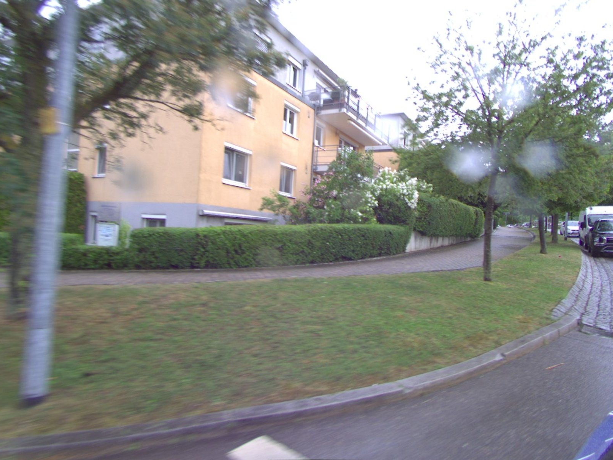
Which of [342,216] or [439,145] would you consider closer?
[439,145]

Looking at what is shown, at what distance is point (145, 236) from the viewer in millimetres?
9900

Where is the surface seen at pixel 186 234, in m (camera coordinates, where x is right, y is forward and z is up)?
(-3.13, 10.01, -0.11)

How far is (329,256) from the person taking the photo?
37.9 feet

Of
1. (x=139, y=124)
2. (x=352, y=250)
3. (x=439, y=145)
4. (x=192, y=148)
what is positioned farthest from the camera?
(x=192, y=148)

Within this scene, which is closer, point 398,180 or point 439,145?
point 439,145

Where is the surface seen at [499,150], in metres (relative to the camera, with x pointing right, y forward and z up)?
(3.35, 6.52, 1.34)

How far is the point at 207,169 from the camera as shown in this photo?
1334 cm

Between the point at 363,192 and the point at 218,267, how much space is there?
19.5ft

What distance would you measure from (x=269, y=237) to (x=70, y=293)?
219 inches

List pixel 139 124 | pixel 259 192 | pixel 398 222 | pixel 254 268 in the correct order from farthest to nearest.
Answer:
pixel 259 192, pixel 398 222, pixel 254 268, pixel 139 124

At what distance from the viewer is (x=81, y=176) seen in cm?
1598

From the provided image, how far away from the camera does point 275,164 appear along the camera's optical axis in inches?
664

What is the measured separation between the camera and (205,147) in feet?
43.4

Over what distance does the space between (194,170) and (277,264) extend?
4.81m

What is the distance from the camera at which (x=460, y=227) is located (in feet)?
62.6

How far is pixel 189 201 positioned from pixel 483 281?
382 inches

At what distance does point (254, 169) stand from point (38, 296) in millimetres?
11307

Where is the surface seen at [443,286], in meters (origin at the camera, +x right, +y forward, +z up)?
(2.51, 6.91, -0.98)

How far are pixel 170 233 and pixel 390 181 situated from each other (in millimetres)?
8716

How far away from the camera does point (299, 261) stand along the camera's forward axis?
1109 cm

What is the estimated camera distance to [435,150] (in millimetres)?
7455

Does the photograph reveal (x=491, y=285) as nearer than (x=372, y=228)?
Yes
